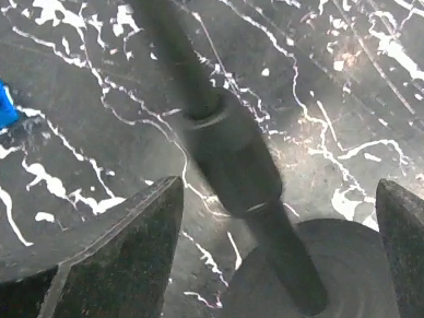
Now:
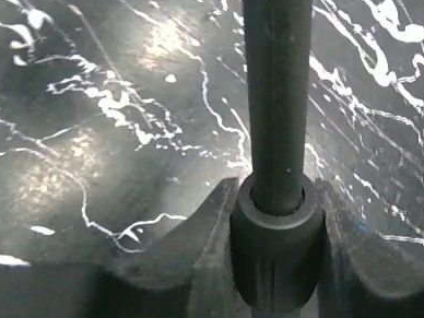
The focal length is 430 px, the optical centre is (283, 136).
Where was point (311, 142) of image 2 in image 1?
[397, 139]
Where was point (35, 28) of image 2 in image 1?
hidden
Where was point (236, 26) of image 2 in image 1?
[330, 28]
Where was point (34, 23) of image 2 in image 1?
hidden
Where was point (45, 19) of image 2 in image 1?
hidden
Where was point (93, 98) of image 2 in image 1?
hidden
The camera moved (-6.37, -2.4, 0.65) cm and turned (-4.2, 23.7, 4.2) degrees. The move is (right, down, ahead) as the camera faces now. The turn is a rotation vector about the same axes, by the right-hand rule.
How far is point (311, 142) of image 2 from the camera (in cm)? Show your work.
Match in image 1: (397, 139)
Lens distortion: small
Corrected for the turn = (397, 139) rotated by (4.2, -23.7, -4.2) degrees = (215, 106)
Disparity in x = 215 - 311 = -96 px
Pixels from centre = 215 - 283 = -68 px
Depth = (focal length * move right - pixels from centre * move ahead) / disparity = (430 * (-6.37) - (-68) * 0.65) / (-96) = (-2739.1 - (-44.2)) / (-96) = -2694.9 / (-96) = 28.1 cm
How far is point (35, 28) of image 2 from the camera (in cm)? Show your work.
Match in image 1: hidden, so can't triangulate
Estimated depth ≈ 21.9 cm
